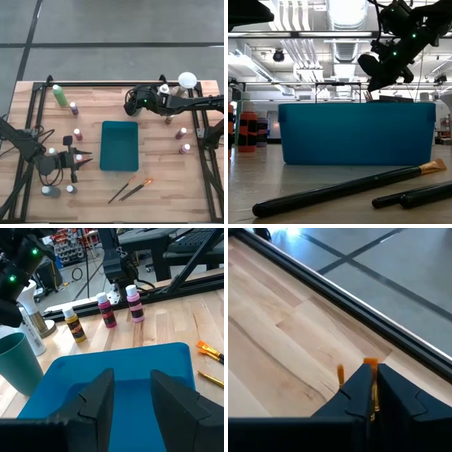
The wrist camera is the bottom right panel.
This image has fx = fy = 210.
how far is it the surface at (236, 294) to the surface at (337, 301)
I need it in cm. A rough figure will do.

approx 18 cm

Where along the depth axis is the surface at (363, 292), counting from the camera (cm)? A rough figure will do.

About 166 cm from the camera.

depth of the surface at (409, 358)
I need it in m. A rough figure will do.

Close to 0.30 m.

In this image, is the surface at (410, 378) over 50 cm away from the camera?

no

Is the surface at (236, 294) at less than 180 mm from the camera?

no

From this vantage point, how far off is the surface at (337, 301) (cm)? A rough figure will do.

Around 36 cm.

